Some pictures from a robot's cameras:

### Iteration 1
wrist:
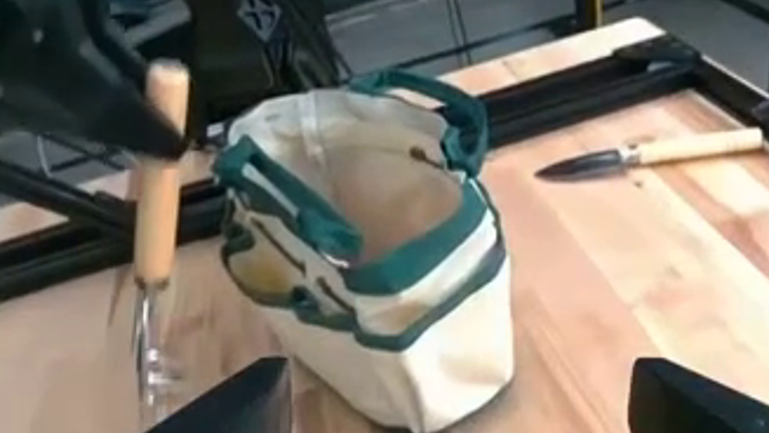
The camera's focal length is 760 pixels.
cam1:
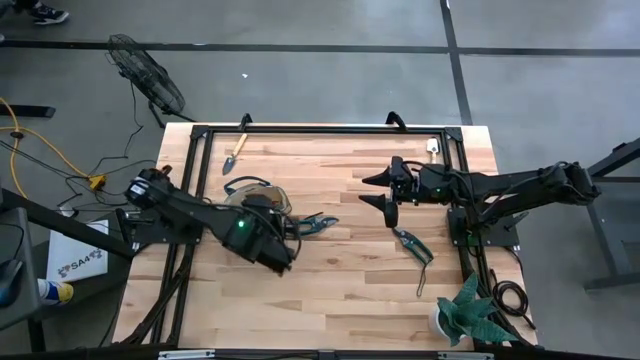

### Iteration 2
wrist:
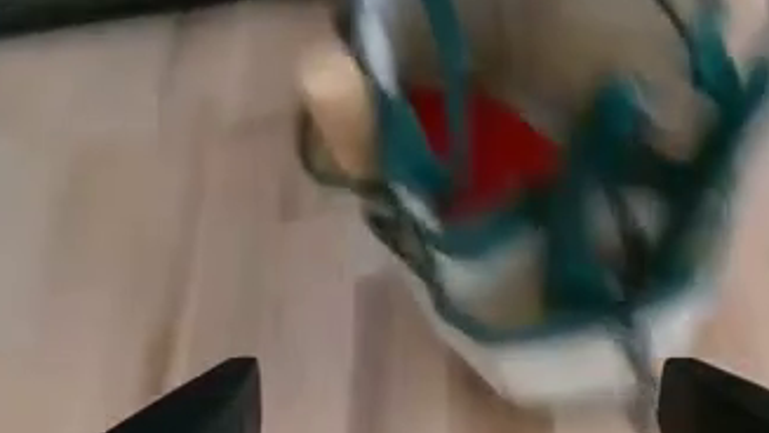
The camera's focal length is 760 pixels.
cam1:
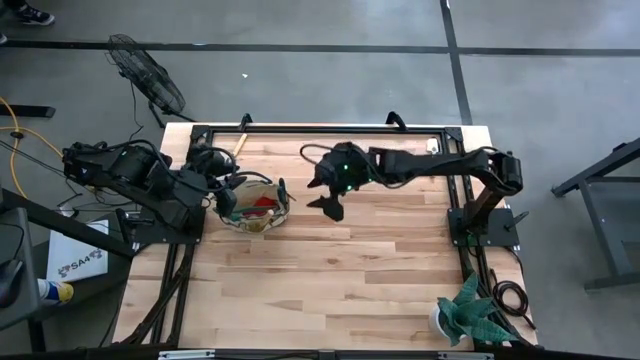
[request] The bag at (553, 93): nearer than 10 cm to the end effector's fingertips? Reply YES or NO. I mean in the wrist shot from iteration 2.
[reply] NO
